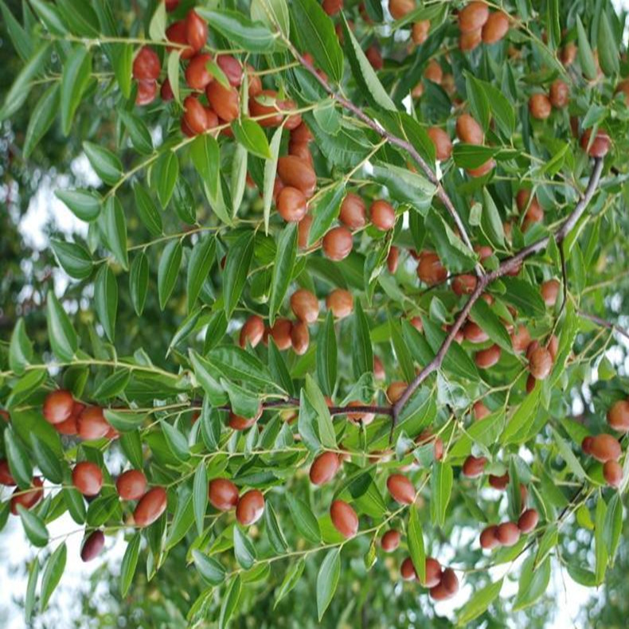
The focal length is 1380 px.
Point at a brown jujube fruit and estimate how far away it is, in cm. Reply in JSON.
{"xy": [196, 30], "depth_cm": 75.3}
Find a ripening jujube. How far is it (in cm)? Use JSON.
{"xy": [150, 506], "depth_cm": 88.4}
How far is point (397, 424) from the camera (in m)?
0.891
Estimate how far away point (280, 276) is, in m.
0.828
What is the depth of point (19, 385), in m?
0.803
